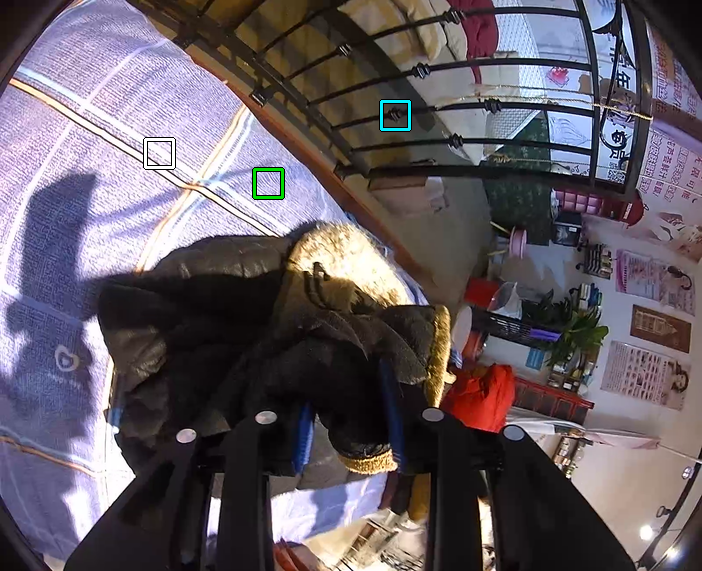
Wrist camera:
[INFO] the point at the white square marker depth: 6.5 inches.
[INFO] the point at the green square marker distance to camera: 10.4 inches.
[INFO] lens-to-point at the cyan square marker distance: 25.2 inches.
